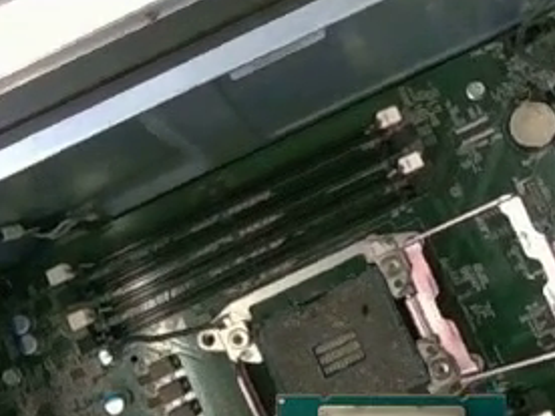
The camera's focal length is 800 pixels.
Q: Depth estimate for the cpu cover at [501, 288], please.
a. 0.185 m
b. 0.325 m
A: b.
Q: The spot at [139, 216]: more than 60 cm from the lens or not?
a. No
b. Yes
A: a.
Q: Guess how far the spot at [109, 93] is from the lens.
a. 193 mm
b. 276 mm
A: a.
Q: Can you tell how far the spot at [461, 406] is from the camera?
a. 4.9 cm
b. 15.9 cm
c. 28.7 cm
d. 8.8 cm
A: b.
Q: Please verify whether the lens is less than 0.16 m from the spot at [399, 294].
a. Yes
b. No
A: b.
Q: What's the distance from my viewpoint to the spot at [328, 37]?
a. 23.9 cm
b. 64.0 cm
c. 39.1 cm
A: a.
